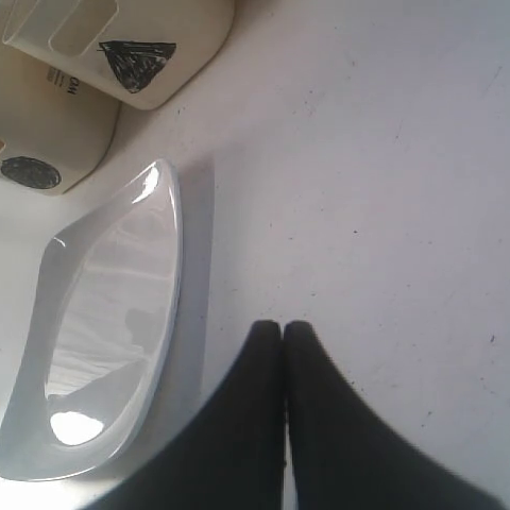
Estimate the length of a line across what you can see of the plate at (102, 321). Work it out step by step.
Actual size ≈ 24.8 cm
Opposite edges: (60, 478), (137, 176)
Size in the image = √((137 - 60)² + (478 - 176)²) = 312 px
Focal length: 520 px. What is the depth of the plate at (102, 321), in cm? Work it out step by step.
Depth = focal length · actual size / size in the image = 520 · 24.8 / 312 = 41.3 cm
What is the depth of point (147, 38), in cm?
45.7
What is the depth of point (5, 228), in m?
0.726
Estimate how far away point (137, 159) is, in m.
0.516
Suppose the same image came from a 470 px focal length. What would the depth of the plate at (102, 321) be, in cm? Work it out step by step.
Depth = focal length · actual size / size in the image = 470 · 24.8 / 312 = 37.4 cm
